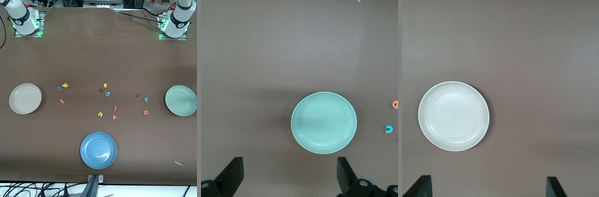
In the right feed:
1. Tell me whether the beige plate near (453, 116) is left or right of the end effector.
left
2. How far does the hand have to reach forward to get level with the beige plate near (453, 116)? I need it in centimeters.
40.3 centimeters
